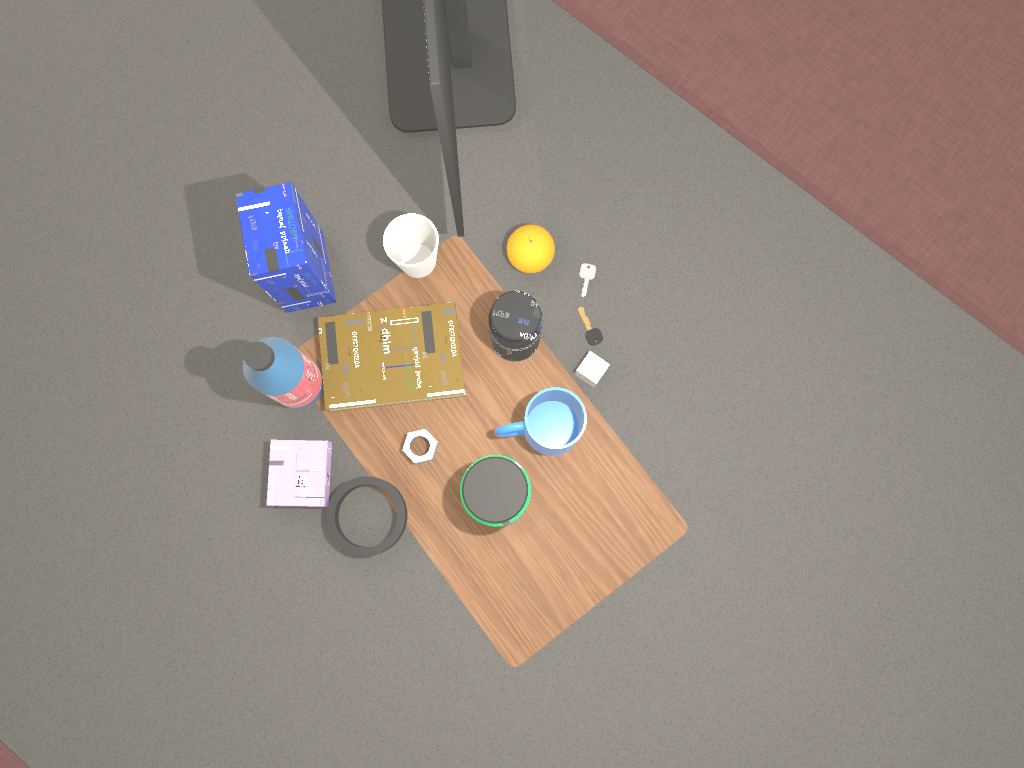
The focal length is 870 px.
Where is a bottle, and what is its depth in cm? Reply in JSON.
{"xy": [282, 372], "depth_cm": 96.8}
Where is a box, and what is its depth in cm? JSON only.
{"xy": [285, 247], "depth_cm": 97.1}
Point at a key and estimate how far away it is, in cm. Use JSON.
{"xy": [586, 276], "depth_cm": 113.6}
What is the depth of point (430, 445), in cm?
108.2
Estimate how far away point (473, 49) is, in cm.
118.2
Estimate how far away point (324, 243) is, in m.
1.140
